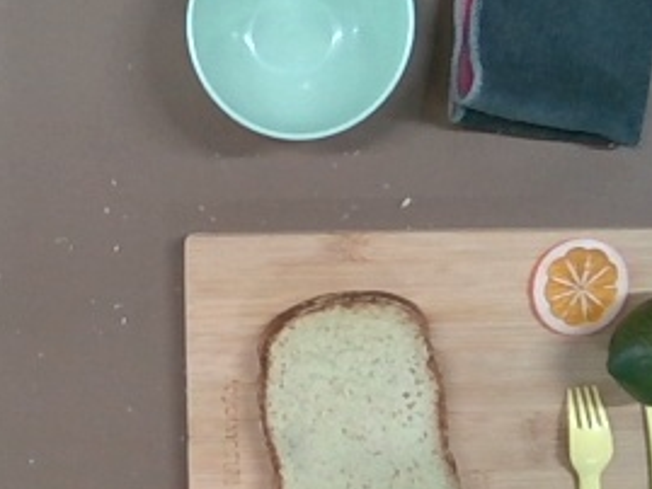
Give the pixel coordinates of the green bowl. (301, 22)
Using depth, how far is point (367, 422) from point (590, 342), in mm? They're about 143 mm apart.
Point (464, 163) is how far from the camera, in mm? 579 mm from the camera.
